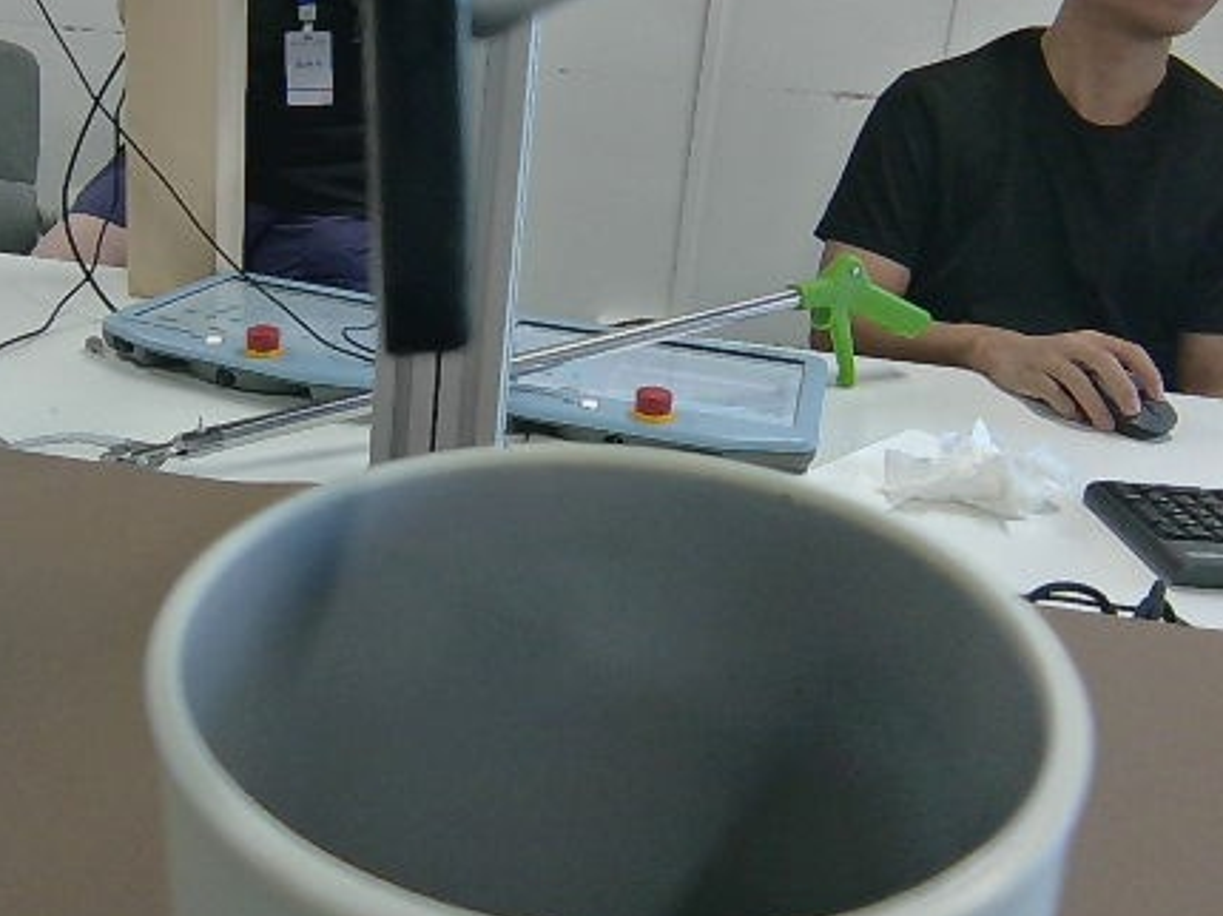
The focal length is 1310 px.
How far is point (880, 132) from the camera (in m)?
1.49
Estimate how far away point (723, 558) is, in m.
0.15
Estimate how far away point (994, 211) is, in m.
1.44
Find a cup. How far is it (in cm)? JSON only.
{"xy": [601, 735], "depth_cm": 16.1}
